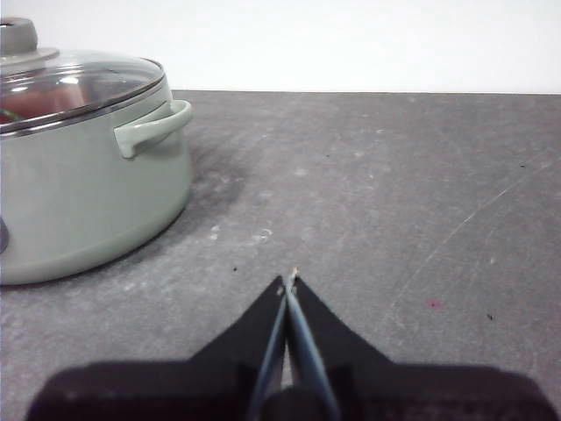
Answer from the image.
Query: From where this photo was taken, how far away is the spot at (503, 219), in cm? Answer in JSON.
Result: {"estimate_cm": 36.7}
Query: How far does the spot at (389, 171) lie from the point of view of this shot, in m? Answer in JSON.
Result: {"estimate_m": 0.466}
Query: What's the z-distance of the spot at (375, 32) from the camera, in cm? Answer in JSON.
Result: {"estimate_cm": 69.2}
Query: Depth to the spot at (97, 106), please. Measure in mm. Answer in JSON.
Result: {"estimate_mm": 288}
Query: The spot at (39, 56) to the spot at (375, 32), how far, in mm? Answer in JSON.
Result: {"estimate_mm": 540}
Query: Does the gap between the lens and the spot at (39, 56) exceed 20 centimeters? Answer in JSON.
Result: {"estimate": true}
